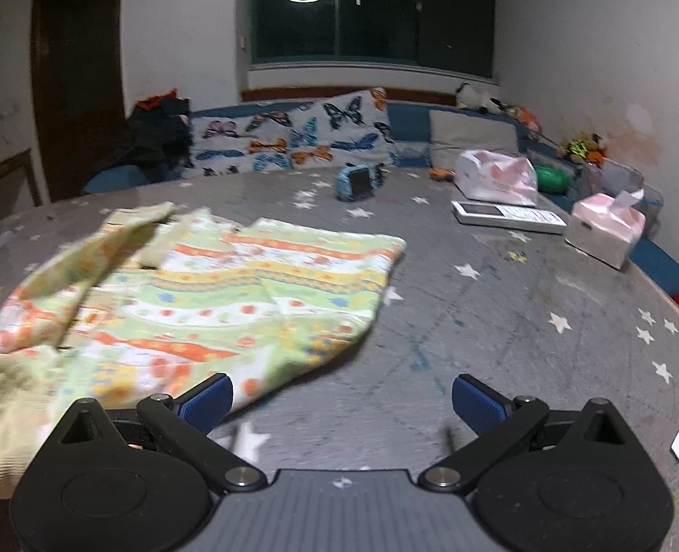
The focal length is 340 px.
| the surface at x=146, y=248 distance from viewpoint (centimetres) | 32.9 |
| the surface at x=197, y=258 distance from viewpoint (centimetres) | 28.7 |
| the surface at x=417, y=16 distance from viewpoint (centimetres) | 221.4 |
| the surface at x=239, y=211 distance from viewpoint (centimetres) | 41.2 |
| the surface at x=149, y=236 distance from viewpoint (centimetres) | 35.7 |
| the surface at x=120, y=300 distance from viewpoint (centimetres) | 25.2 |
